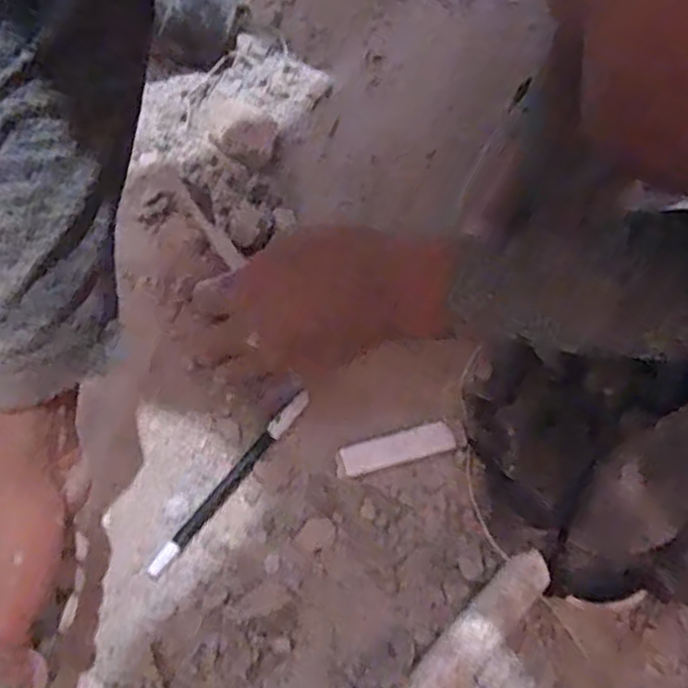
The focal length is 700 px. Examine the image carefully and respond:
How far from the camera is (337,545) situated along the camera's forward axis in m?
0.440

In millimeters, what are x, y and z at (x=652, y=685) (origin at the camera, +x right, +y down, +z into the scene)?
(181, 201, 423)

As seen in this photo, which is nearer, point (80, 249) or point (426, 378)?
point (80, 249)

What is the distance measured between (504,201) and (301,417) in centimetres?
20.9

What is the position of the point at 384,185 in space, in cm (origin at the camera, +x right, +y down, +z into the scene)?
(3.0, -12.2, 53.8)

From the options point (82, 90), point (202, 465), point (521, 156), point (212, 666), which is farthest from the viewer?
point (521, 156)

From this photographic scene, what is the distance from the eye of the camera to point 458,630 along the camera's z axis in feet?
1.343

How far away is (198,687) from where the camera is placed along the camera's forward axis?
1.325 feet

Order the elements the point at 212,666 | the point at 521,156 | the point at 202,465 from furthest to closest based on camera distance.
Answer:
the point at 521,156 → the point at 202,465 → the point at 212,666

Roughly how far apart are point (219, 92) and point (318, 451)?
0.287 meters

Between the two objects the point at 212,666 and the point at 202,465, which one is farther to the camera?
the point at 202,465

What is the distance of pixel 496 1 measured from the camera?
0.601 m

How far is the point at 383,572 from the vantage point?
0.432 meters

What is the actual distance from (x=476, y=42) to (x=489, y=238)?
0.204m

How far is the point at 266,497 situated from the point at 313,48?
36.0 centimetres

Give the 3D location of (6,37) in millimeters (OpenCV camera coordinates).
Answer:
(-130, -118, 260)

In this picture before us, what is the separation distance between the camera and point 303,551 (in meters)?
0.437

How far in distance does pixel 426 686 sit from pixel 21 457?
0.837 ft

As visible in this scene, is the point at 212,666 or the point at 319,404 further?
the point at 319,404

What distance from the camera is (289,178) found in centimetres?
53.2

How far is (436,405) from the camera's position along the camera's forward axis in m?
0.468

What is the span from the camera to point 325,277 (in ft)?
1.228

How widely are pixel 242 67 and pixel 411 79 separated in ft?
0.452
